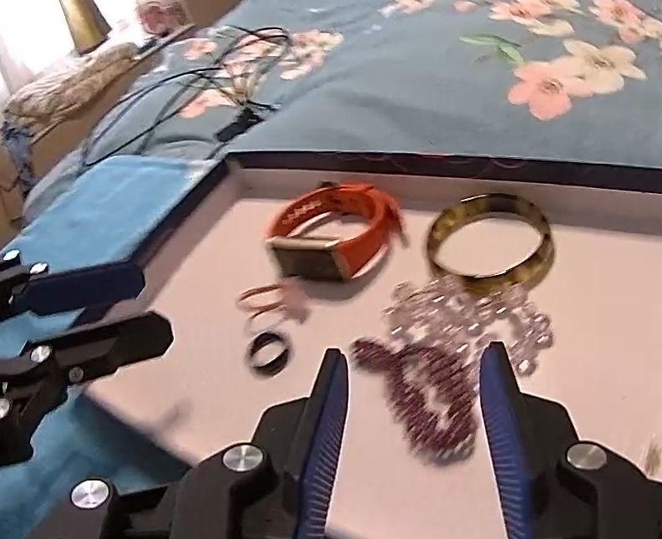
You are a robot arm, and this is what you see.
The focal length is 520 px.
[INFO] pixel (83, 88) depth from viewpoint: 1961 mm
[INFO] dist pixel (226, 91) to pixel (335, 286): 679 mm
[INFO] pixel (226, 91) distance from viewpoint: 834 mm
[INFO] closer to camera (pixel (335, 286) vs pixel (587, 431)): Pixel (587, 431)
[INFO] pixel (20, 109) depth (from camera): 1869 mm
[INFO] depth at pixel (57, 12): 2079 mm
[INFO] depth at pixel (511, 110): 422 mm
